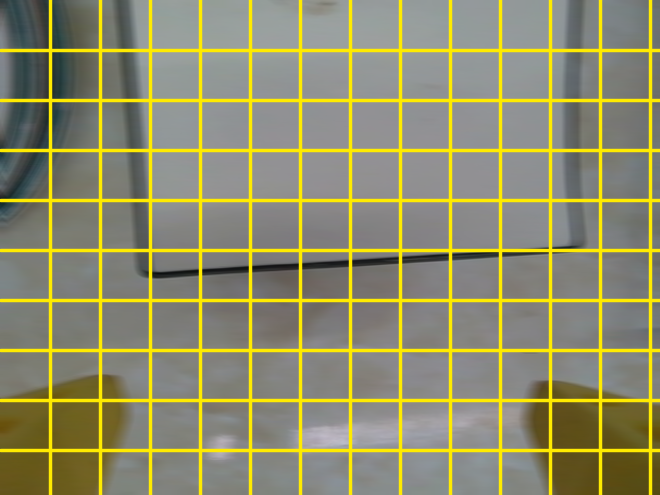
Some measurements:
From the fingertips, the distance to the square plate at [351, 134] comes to 135 mm.
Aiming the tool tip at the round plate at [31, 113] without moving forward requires 129 mm to the left and 49 mm up.
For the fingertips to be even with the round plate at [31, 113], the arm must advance 114 mm.
